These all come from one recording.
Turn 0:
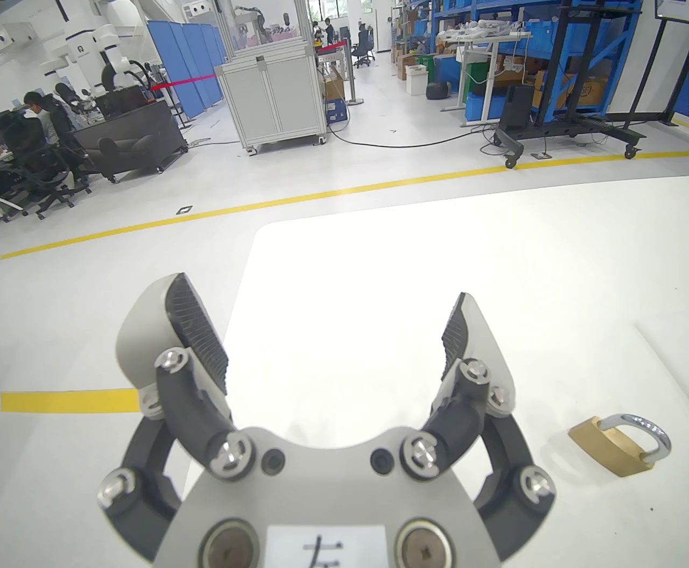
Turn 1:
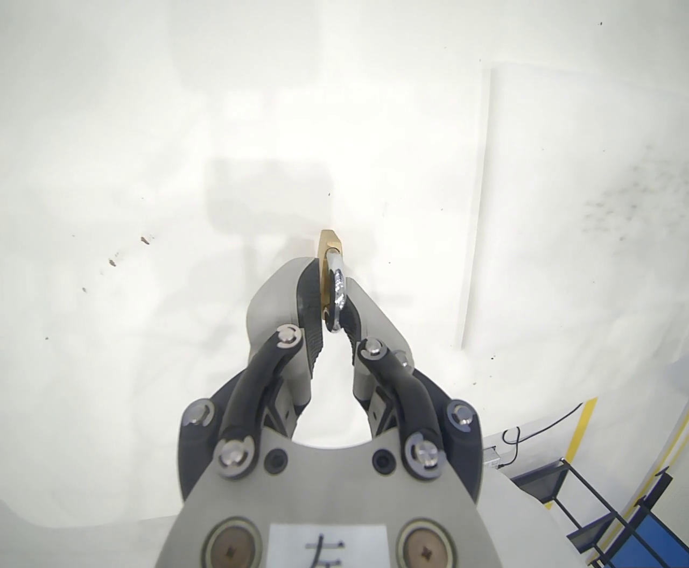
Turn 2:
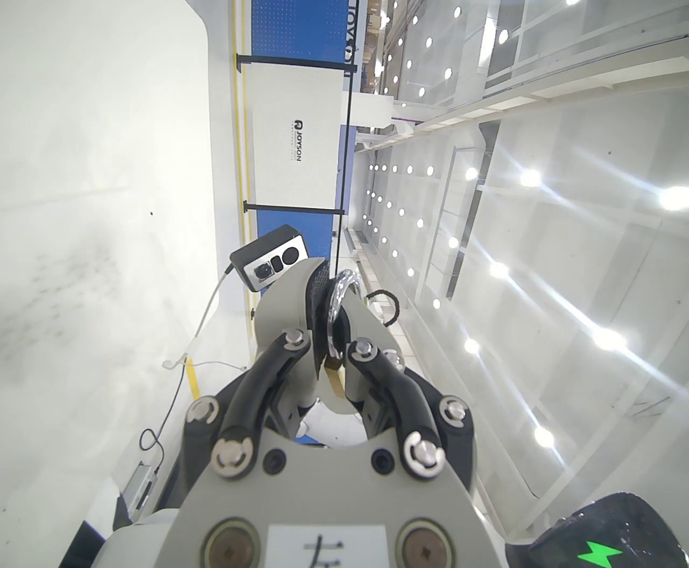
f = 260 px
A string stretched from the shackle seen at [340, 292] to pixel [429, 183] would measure 7.16 metres.
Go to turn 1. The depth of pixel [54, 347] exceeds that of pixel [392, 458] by 0.09 metres.
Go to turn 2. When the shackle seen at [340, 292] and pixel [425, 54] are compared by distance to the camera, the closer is the shackle seen at [340, 292].
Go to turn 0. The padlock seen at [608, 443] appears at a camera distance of 0.16 metres.
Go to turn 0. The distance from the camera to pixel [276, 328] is 0.30 metres.
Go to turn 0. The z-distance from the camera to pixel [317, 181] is 2.09 metres.
